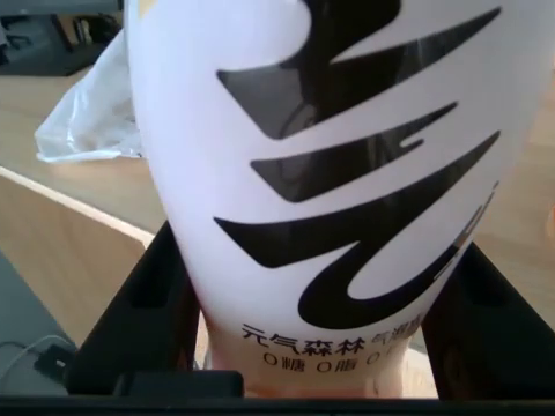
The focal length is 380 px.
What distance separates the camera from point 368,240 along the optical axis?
0.06 meters

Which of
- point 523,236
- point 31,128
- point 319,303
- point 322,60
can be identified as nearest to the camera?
point 322,60

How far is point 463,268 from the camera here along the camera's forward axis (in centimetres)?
9.1

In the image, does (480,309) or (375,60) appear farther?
(480,309)

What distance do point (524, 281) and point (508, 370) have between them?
0.792ft

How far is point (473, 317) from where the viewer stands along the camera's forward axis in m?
0.08

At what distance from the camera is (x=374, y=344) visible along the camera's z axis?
0.266 ft

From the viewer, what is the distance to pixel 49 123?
1.670 feet

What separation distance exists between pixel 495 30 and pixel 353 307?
0.05 m

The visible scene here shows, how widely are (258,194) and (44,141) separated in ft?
1.72

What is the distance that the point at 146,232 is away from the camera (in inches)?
14.25

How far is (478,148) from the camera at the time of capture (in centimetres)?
5.7

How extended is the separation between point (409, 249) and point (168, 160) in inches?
1.73

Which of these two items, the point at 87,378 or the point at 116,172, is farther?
the point at 116,172

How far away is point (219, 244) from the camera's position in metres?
0.07

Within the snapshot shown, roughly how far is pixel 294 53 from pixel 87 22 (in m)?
1.08

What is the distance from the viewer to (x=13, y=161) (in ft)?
1.70

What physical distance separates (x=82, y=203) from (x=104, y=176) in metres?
0.05

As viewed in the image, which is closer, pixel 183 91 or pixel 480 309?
pixel 183 91

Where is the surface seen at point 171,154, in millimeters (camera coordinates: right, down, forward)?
(-17, -9, 62)

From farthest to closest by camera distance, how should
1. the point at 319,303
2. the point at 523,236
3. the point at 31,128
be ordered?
the point at 31,128
the point at 523,236
the point at 319,303

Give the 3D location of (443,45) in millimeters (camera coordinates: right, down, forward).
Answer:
(21, -20, 47)

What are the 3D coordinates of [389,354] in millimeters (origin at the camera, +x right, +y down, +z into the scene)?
(25, 34, 87)
